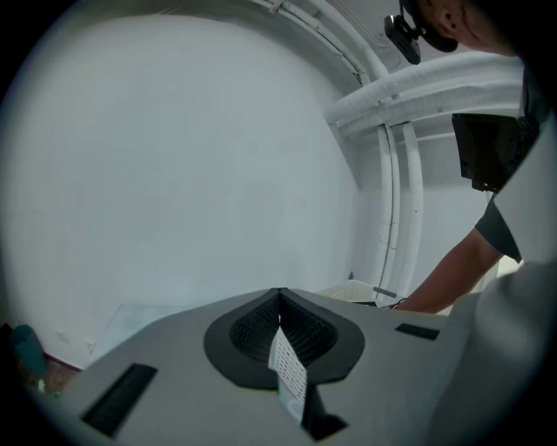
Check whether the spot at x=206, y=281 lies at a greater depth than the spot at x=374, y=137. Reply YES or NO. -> NO
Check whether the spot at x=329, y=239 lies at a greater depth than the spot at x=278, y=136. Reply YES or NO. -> YES
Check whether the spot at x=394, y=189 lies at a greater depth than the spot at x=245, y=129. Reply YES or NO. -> YES
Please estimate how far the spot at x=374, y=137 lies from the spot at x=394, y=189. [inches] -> 24.5
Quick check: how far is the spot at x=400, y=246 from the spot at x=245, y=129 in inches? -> 43.0
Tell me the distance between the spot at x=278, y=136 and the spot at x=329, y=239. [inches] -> 28.7
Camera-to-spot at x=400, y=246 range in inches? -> 25.3
